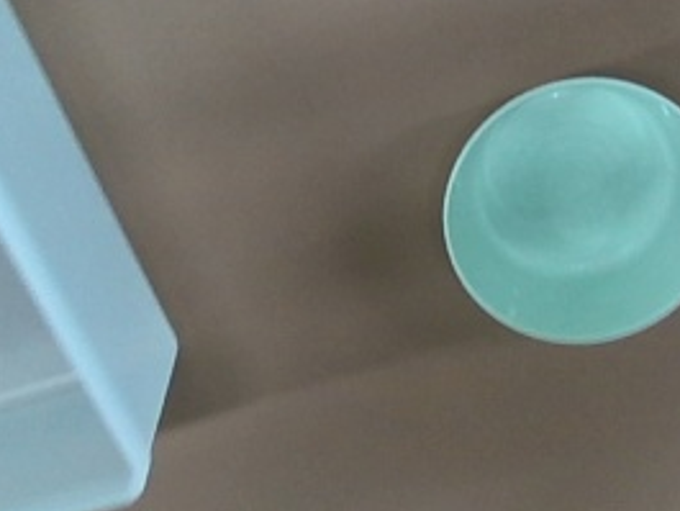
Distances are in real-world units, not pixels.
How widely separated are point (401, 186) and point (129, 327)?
13.5cm

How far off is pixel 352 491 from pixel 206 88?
22.5 centimetres

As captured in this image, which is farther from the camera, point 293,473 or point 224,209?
point 293,473

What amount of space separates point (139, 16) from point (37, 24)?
0.044 meters

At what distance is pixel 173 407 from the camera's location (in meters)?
0.518

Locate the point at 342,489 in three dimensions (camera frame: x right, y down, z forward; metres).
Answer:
(0.003, 0.124, 0.532)

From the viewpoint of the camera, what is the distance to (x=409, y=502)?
1.746ft

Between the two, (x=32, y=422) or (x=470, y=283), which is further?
(x=32, y=422)

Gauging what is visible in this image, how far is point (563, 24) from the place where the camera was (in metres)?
0.422

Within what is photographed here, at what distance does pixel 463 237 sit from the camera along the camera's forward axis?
0.451m

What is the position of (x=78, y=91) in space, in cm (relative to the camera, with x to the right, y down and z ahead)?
(-11.2, -7.2, 45.4)

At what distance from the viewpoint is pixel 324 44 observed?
436 millimetres

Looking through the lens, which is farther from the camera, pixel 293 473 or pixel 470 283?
pixel 293 473

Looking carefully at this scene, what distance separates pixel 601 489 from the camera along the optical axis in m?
0.520

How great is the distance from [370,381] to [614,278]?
133 millimetres

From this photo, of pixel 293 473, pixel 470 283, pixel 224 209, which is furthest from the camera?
pixel 293 473

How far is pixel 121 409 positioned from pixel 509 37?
0.223m

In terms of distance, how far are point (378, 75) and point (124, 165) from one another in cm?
12.2

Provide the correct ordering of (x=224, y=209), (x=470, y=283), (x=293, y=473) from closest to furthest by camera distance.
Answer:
(x=470, y=283)
(x=224, y=209)
(x=293, y=473)

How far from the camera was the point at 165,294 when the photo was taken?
0.493 meters

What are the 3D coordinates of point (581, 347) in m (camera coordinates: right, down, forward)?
(0.121, 0.046, 0.486)

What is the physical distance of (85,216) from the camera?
0.446 meters

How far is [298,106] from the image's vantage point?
44.8 cm
